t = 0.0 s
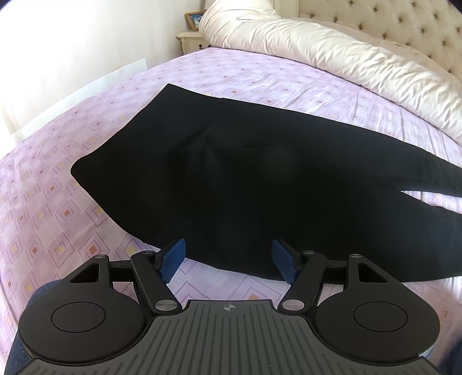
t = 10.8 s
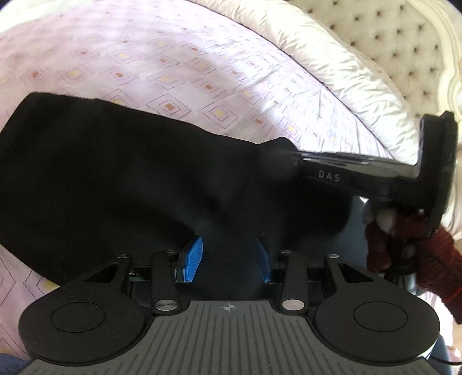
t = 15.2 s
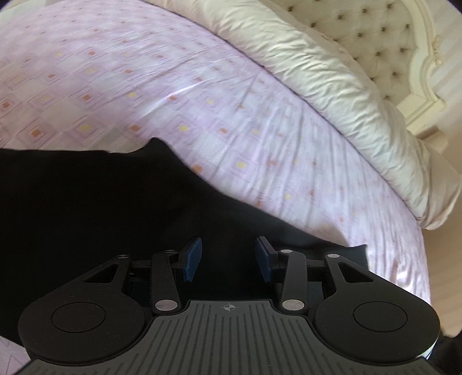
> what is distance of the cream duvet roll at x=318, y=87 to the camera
462 millimeters
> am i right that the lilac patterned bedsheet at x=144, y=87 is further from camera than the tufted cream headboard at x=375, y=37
No
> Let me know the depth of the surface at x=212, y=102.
301 millimeters
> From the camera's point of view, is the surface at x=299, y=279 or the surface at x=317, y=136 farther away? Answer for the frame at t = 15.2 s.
The surface at x=317, y=136
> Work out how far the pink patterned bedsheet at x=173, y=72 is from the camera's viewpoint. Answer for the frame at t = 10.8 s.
250 millimeters
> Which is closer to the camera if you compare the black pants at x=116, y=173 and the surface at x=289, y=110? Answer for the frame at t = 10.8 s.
The black pants at x=116, y=173
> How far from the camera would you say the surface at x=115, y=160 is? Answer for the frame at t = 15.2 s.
165 millimeters
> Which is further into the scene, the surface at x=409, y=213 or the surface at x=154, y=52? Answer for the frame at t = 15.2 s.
The surface at x=409, y=213
